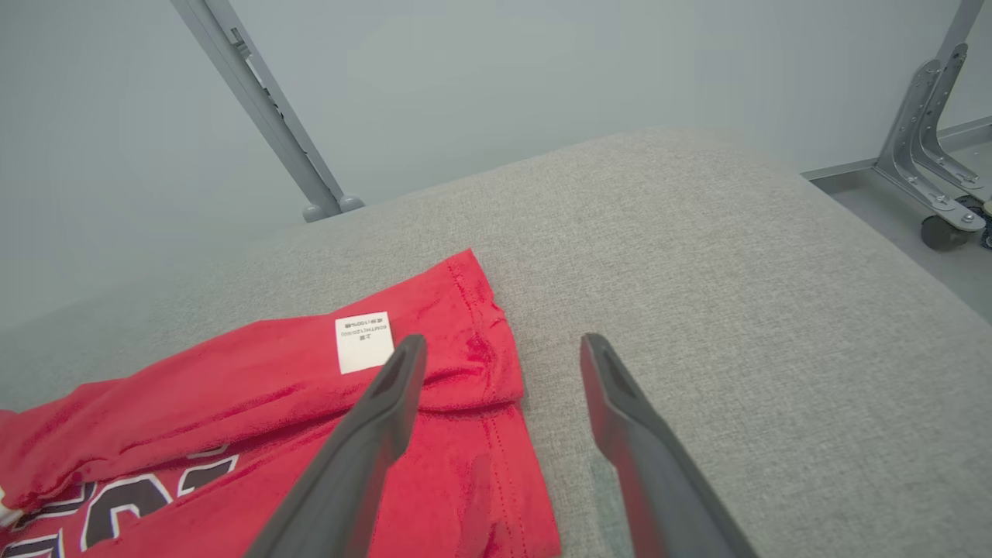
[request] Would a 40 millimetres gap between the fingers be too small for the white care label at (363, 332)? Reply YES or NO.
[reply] NO.
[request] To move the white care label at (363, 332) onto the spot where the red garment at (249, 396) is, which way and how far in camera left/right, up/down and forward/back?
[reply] Left 56 millimetres, then down 32 millimetres, then back 5 millimetres.
